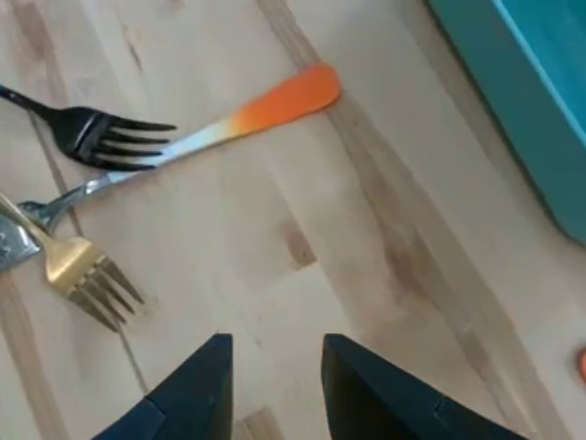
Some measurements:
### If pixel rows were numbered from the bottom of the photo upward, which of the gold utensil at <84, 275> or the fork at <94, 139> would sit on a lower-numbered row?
the gold utensil

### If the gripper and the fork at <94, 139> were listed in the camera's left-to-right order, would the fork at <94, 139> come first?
yes

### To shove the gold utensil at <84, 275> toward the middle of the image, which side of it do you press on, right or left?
left

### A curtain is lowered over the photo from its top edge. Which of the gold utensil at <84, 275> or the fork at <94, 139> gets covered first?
the fork

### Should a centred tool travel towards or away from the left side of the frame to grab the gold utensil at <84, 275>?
towards

